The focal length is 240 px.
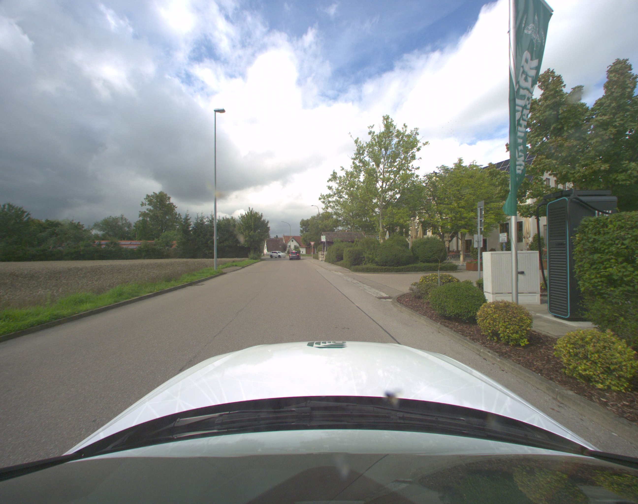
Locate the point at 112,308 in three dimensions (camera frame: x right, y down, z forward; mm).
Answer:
(-6171, 1682, 6970)

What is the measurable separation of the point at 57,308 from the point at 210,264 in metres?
15.1

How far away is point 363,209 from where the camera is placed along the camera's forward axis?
35922mm

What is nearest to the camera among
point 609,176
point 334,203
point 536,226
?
point 536,226

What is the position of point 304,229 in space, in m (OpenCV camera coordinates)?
(-4.81, -5.32, 60.70)

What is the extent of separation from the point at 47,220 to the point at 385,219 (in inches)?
3853

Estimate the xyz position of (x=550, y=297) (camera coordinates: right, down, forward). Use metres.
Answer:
(4.38, 0.90, 4.62)

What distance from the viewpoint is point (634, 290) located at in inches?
105

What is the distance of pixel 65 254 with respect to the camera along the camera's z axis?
38513 millimetres

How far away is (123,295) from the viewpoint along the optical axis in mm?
8199

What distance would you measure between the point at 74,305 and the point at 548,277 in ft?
37.9

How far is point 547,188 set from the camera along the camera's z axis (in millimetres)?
9856

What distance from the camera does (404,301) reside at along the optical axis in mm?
6575

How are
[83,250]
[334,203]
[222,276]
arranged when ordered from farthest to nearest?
[83,250] > [334,203] > [222,276]

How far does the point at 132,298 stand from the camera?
8.22 metres

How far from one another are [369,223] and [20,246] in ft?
177

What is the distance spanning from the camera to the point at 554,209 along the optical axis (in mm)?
4530

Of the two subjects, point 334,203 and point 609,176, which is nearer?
point 609,176

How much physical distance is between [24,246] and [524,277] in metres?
61.8

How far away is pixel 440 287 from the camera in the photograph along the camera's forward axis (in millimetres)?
4869

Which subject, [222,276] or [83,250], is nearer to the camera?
[222,276]

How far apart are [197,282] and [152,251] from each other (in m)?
37.2

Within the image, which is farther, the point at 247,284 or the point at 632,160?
the point at 247,284
